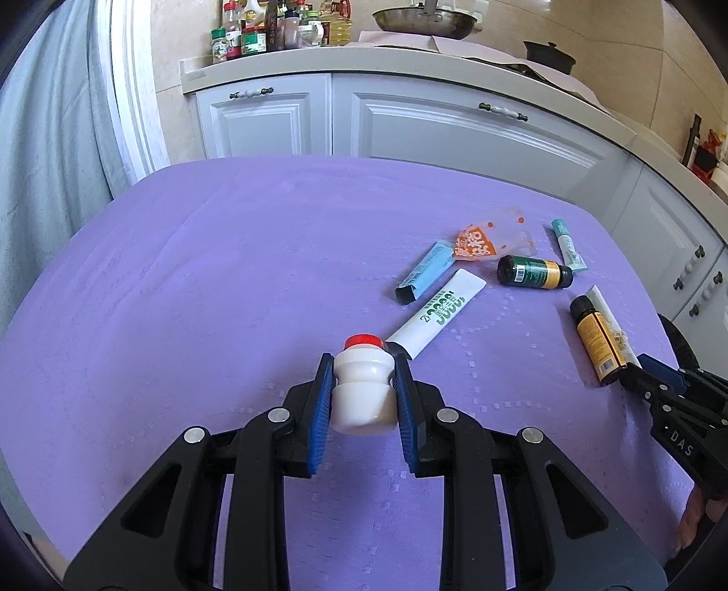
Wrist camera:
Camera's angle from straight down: 42 deg
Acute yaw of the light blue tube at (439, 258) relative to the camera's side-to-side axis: 56 deg
